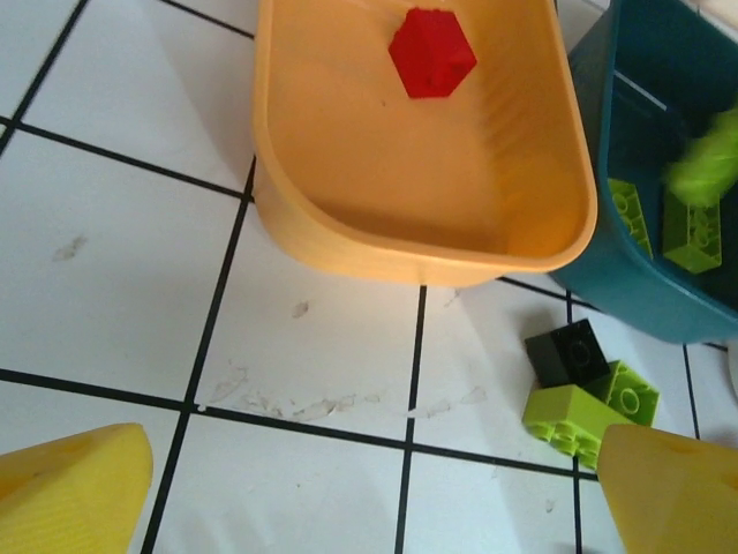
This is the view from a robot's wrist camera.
Q1. Need depth of the spot at (382, 211) from the camera.
A1. Around 0.244 m

Q2. At what distance from the camera does the spot at (236, 20) appear?
A2. Around 0.254 m

Q3. What's the distance from my viewpoint to the spot at (427, 369)?
A3. Around 0.228 m

Q4. Please report the distance between the lens and the spot at (35, 286).
A4. Around 0.175 m

Q5. The spot at (163, 283) or the spot at (512, 323): which one is nearer the camera?
A5. The spot at (163, 283)

Q6. Give the depth of the spot at (72, 147) relative to the camera.
A6. Around 0.198 m

